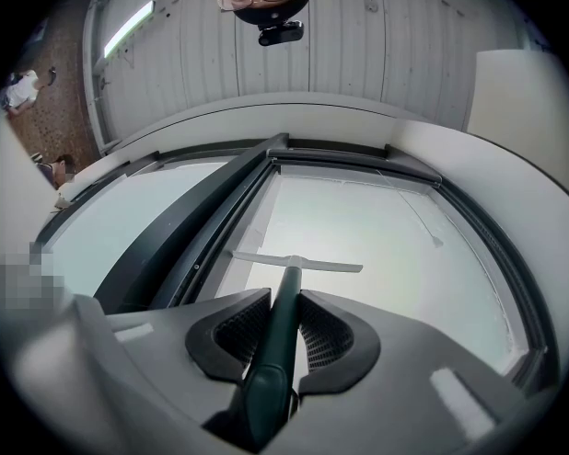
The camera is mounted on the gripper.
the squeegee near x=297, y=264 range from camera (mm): 155
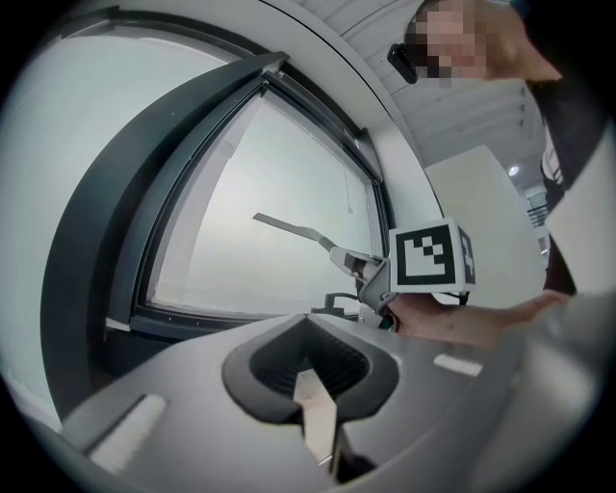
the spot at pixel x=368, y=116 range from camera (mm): 934
